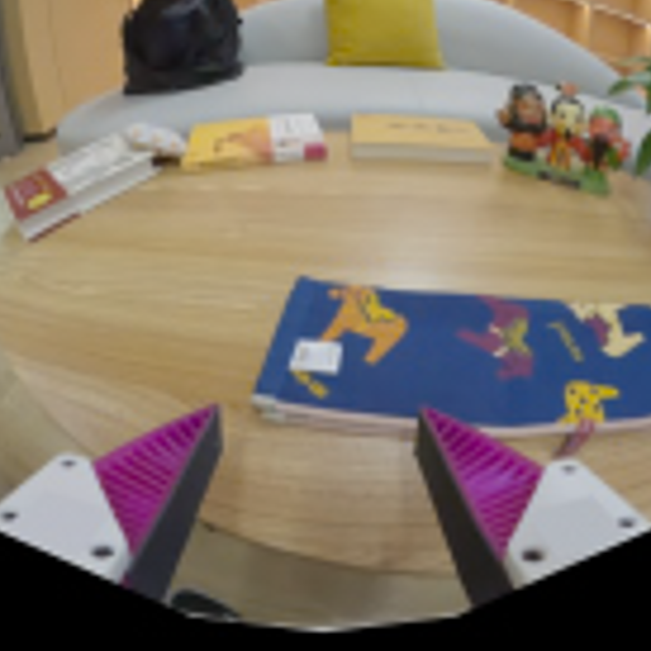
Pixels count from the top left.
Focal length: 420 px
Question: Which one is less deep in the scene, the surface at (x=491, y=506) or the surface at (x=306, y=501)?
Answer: The surface at (x=491, y=506).

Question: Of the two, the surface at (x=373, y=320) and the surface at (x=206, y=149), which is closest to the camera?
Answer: The surface at (x=373, y=320).

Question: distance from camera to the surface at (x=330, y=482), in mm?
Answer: 240mm.

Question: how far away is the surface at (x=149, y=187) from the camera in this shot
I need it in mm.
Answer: 497mm.

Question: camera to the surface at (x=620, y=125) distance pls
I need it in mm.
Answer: 430mm.

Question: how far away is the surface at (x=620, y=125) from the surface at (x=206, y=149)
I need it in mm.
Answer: 610mm.

